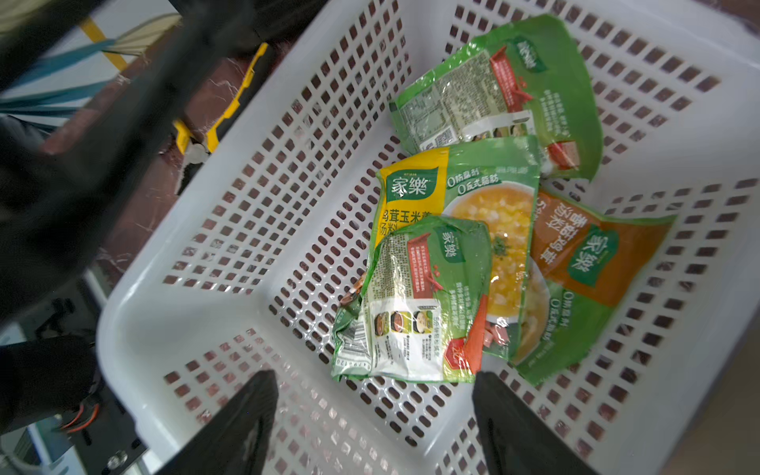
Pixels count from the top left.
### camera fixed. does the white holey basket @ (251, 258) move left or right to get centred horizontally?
right

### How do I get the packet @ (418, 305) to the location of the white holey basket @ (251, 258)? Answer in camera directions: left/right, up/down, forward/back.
left 13.7 centimetres, then up 3.5 centimetres, then forward 0.9 centimetres

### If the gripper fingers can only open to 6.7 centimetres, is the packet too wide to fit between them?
yep

